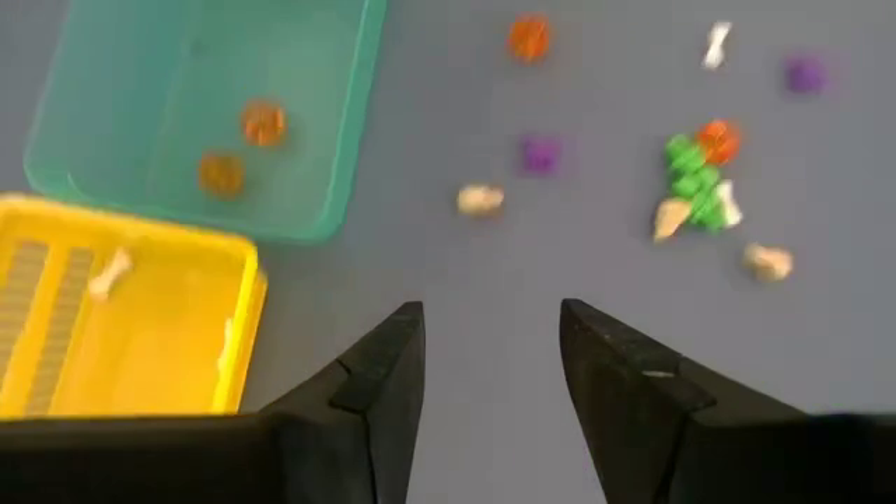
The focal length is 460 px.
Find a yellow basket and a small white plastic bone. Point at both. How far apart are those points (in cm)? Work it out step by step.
Yellow basket: pixel (142, 352), depth ≈ 24.0 cm
Small white plastic bone: pixel (119, 265), depth ≈ 24.0 cm
Difference in the image plane ≈ 4.8 cm
Depth difference = 24.0 - 24.0 = 0.0 cm
Distance = √(difference in the image plane² + depth difference²) = √(4.8² + 0.0²) = 4.8 cm
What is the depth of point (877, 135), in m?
0.274
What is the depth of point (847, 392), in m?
0.253
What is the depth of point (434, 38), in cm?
27.1
